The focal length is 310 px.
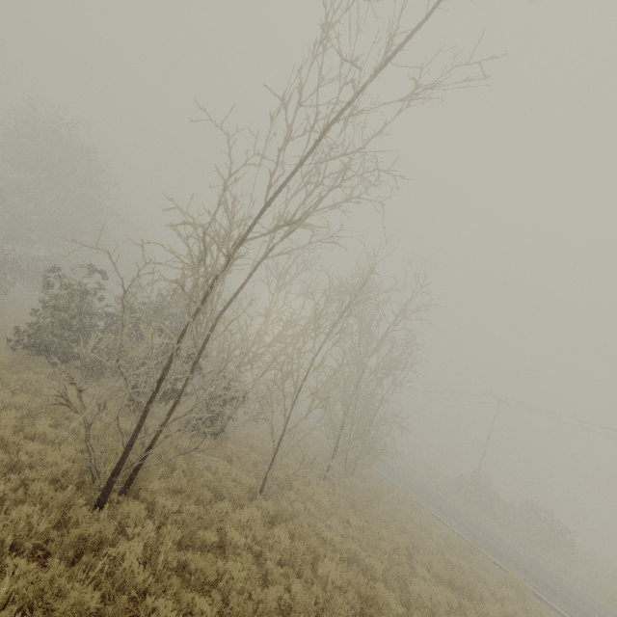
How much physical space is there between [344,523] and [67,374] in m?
10.2

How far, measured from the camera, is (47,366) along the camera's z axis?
12852 millimetres

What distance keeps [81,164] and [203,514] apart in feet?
111

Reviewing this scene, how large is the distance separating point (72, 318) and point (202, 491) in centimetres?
1027

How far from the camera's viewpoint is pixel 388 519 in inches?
535

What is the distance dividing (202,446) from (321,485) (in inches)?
240

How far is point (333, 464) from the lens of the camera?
10164mm

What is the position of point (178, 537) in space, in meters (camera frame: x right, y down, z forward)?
(-2.65, 4.69, 6.32)

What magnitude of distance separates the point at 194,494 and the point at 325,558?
381cm

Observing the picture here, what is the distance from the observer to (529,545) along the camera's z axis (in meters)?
23.9

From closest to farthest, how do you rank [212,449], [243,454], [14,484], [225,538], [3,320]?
[14,484]
[225,538]
[212,449]
[243,454]
[3,320]

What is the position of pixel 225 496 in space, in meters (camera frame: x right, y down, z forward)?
(-2.56, 5.79, 9.48)

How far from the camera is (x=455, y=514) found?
72.8ft

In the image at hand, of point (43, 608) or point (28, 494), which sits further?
point (28, 494)

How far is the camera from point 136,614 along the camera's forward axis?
15.0ft

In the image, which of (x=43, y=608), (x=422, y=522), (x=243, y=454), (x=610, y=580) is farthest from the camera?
(x=610, y=580)

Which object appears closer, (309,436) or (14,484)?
(14,484)

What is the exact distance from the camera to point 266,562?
6.98m

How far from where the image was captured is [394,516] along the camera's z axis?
1499 cm

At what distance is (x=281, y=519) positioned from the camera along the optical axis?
31.4 ft

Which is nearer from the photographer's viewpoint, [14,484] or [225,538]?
[14,484]
